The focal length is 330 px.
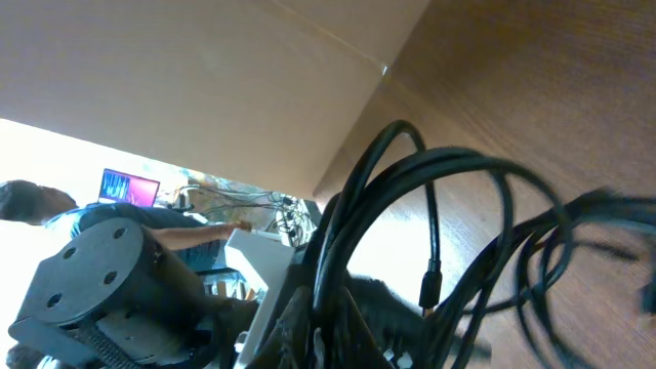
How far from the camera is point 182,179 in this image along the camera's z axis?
240.4 centimetres

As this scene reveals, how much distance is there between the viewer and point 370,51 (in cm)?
75.4

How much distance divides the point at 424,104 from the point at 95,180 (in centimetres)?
221.4

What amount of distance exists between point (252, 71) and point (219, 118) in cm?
12.8

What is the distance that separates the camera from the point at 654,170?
357 millimetres

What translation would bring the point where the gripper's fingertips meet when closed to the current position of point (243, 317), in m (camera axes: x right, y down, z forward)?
(-0.050, 0.048, 0.110)

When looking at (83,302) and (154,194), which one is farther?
(154,194)

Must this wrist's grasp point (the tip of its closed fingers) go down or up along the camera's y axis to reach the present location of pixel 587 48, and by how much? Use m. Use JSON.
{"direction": "up", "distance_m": 0.215}

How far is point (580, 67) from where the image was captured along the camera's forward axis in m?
0.443

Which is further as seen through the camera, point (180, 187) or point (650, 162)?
point (180, 187)

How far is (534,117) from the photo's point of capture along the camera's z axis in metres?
0.477

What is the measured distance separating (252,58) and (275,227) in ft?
6.526

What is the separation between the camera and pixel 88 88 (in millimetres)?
623

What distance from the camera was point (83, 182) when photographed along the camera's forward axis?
81.80 inches

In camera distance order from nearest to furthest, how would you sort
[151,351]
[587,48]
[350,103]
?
[151,351] < [587,48] < [350,103]

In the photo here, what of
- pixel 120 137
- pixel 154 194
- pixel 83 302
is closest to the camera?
pixel 83 302

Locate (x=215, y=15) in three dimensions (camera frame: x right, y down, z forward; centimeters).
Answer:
(-20.5, -31.4, 62.0)

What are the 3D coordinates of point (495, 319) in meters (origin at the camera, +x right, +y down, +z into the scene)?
(0.234, 0.186, 0.452)

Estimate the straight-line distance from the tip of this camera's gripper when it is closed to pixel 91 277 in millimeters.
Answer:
124

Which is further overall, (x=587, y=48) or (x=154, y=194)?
(x=154, y=194)

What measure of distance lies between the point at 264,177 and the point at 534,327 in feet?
2.130

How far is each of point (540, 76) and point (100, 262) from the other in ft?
1.871

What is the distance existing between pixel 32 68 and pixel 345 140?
25.32 inches

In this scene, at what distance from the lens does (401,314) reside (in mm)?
180

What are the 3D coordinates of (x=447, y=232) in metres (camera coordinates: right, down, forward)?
(0.202, 0.081, 0.550)

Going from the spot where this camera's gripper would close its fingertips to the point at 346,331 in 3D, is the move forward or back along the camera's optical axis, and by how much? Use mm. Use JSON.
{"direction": "back", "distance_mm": 27}

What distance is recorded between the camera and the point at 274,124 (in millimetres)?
786
